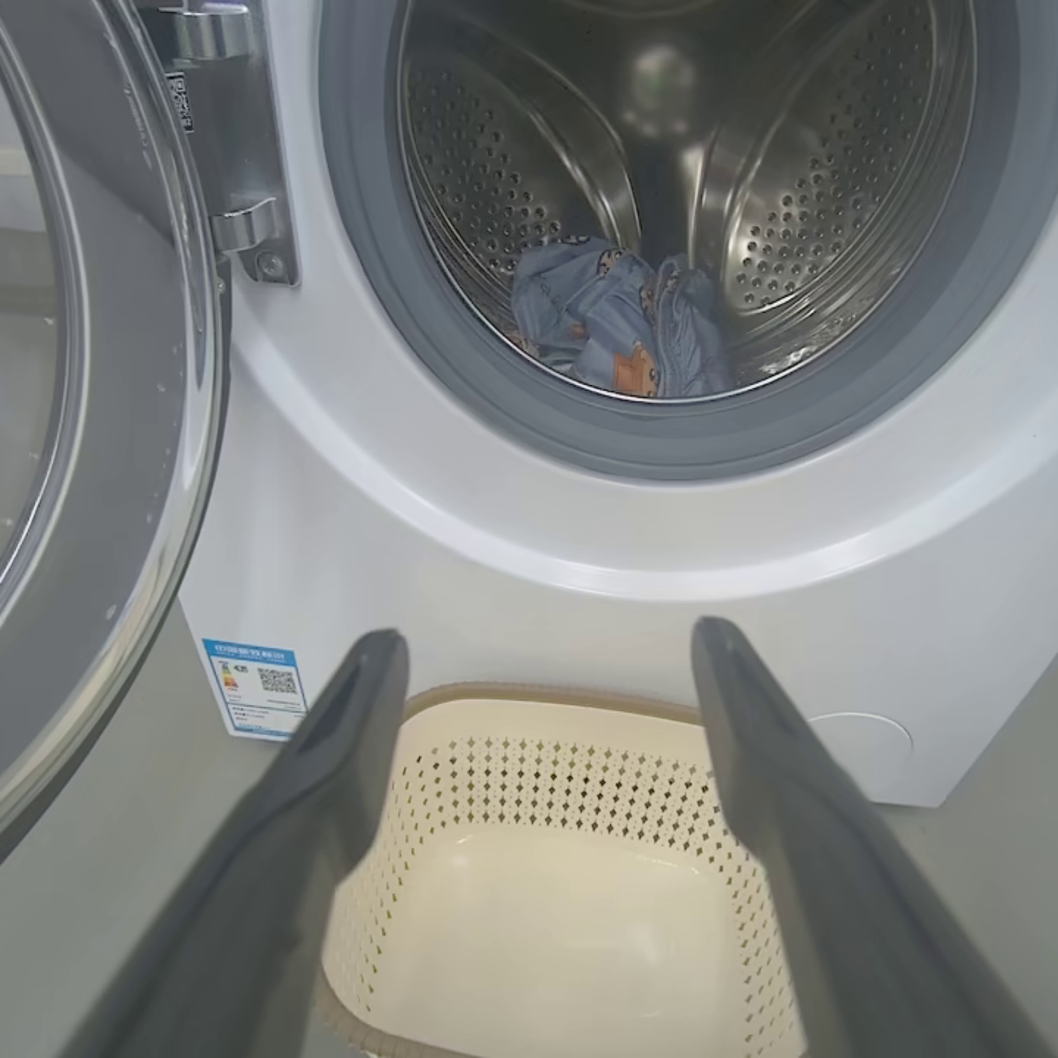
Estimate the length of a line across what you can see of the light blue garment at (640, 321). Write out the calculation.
Actual size ≈ 15.8 cm
Edge pixels: (513, 295), (722, 339)
Apparent size = √((722 - 513)² + (339 - 295)²) = 214 px
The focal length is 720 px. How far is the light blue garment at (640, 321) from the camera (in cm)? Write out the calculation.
Depth = focal length × actual size / apparent size = 720 × 15.8 / 214 = 53.2 cm
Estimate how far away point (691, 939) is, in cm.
48.0
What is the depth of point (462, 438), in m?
0.392
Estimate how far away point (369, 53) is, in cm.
28.2
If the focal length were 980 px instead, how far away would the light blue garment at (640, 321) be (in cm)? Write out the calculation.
Depth = focal length × actual size / apparent size = 980 × 15.8 / 214 = 72.4 cm
